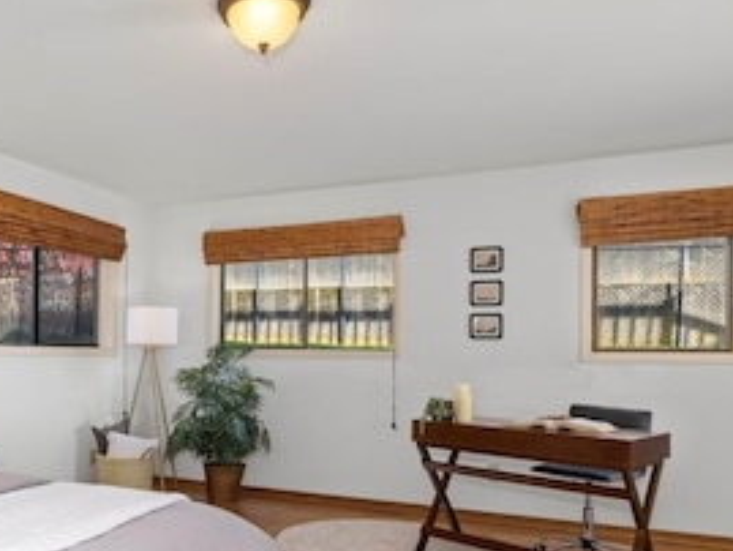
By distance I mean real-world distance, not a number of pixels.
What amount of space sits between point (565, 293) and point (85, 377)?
3.45 metres

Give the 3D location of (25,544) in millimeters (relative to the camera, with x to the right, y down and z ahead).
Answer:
(-943, 749, 1866)

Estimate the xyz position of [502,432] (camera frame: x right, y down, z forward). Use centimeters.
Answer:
(66, 82, 408)

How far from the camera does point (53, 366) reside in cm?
498

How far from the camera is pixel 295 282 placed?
607 cm

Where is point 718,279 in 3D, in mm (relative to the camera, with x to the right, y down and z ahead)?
(2079, 63, 5364)

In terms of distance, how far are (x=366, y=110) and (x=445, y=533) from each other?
7.77 feet

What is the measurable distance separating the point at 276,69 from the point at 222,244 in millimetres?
2726

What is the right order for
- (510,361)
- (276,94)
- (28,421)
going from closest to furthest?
(276,94)
(28,421)
(510,361)

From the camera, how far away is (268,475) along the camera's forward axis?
5890 millimetres

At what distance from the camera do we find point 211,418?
215 inches

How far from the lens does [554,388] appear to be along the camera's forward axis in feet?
17.8

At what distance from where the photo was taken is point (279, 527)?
4795 millimetres

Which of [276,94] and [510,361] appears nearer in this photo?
[276,94]

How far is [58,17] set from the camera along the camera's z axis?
2795 mm

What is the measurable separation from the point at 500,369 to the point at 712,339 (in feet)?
4.04

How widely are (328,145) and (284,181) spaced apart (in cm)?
93

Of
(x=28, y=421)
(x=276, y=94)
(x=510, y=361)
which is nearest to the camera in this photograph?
(x=276, y=94)

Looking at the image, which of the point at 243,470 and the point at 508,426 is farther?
the point at 243,470

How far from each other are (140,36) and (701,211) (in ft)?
12.0

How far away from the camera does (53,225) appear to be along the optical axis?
492 centimetres

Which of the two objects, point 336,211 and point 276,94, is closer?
point 276,94

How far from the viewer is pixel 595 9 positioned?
3213 millimetres
